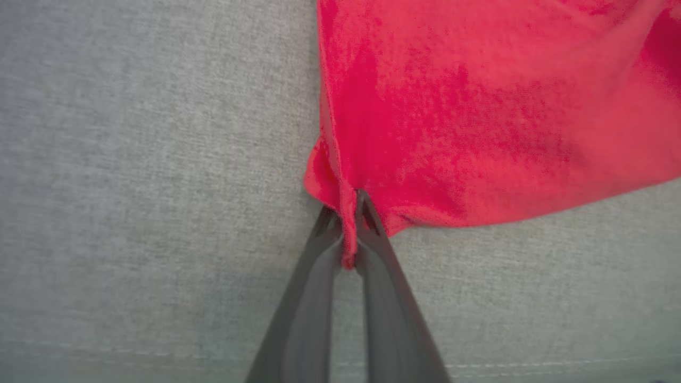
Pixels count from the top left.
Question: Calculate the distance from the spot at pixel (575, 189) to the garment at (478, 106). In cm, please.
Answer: 5.8cm.

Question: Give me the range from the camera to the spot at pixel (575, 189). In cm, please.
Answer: 11.0cm.

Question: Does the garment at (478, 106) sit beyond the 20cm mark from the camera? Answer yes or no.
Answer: No.

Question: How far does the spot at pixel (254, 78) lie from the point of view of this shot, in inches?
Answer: 3.8in.

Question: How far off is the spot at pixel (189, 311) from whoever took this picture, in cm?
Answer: 8.6cm.

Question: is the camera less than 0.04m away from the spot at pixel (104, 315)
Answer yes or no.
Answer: No.

